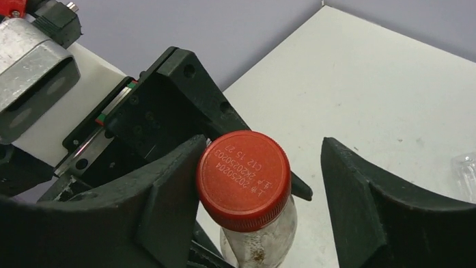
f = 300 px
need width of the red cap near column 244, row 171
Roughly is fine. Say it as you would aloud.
Four centimetres
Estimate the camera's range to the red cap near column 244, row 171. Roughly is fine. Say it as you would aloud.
Twelve centimetres
